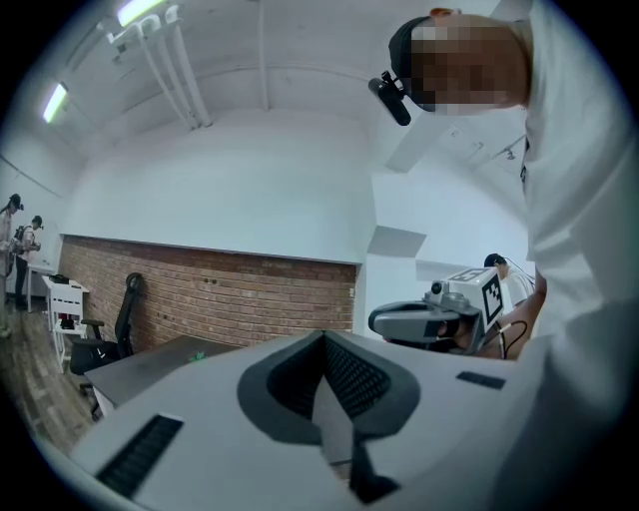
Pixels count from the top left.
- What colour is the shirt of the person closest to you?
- White
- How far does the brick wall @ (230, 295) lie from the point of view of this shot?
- ~967 mm
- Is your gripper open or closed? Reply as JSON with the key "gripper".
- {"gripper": "open"}
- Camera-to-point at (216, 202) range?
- ~948 mm
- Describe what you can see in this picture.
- A fisheye view over a gripper shows a person wearing a cap and a head-mounted device leaning in beside another handheld gripper, in a room with a desk, an office chair, a partly brick wall and other people in the background.
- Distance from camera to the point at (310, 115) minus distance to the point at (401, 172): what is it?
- ~288 mm
